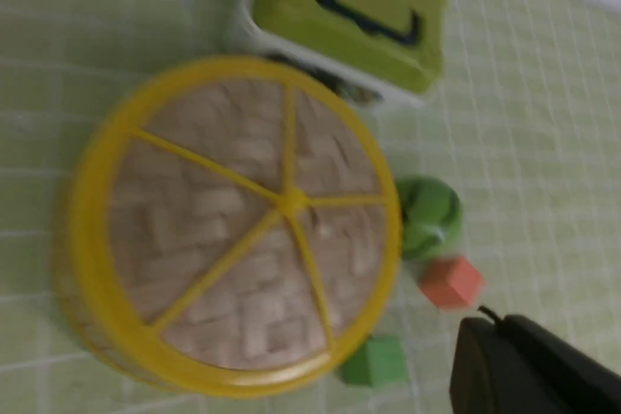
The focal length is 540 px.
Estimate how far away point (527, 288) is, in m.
0.560
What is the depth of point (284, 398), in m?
0.399
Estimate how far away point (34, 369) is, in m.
0.325
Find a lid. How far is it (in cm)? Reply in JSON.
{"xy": [184, 215], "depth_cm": 29.2}
